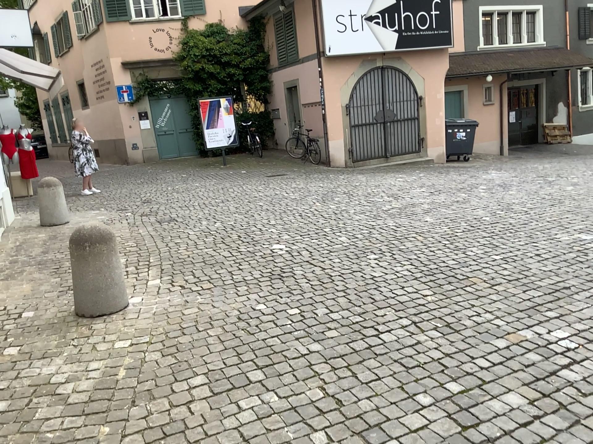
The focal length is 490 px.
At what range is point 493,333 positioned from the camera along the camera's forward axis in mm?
3102

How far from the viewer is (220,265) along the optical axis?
4.68 meters

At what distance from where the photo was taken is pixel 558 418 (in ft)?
7.46

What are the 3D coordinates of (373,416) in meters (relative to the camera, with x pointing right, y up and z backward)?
(0.39, -0.93, -2.35)

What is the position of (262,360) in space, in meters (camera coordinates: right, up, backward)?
(-0.18, -0.82, -2.90)

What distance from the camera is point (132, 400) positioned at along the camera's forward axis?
2570mm

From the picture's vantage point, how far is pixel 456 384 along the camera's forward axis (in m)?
2.57

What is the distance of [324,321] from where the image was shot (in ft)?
11.1

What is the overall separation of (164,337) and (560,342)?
97.4 inches

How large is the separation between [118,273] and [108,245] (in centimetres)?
23

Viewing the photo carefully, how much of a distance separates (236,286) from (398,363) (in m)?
1.73

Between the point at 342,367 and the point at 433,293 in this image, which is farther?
the point at 433,293

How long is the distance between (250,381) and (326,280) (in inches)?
63.9

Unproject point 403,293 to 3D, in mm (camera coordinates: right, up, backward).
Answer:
(861, -552, -3787)

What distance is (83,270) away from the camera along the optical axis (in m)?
3.69

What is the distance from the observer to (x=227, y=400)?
99.6 inches

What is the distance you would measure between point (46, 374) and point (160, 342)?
67cm

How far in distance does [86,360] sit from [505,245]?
3951 millimetres

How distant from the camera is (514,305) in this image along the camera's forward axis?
3.51m
